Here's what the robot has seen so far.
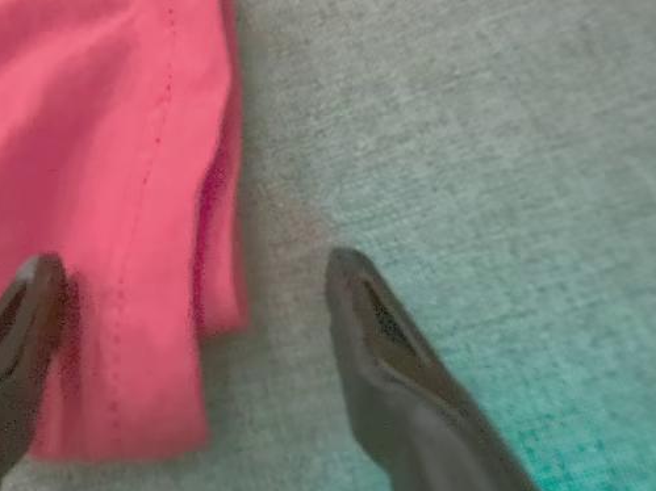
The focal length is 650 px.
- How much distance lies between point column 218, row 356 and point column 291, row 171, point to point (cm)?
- Approximately 3.4 cm
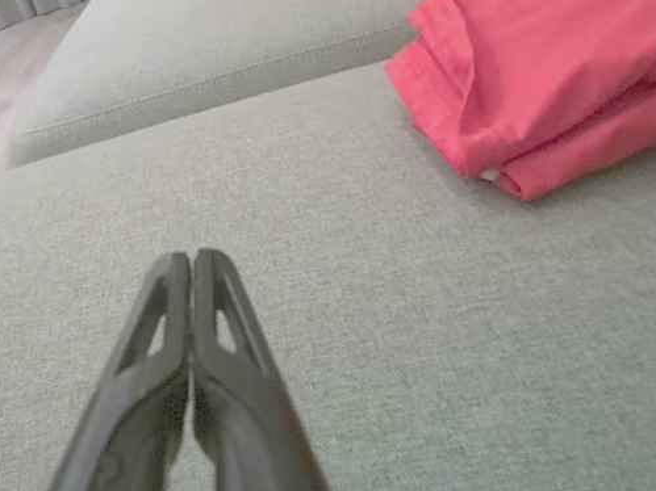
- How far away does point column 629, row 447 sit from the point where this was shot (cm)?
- Approximately 20.1 cm
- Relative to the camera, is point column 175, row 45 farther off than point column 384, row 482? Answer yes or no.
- Yes
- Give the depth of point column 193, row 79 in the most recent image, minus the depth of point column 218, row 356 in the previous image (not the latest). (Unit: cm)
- 58.1 cm
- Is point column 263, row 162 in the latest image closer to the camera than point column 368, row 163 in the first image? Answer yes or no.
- No
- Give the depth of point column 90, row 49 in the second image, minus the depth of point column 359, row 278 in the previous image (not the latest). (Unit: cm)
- 72.1 cm
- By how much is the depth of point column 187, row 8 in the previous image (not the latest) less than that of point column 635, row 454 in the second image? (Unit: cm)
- 8.1 cm
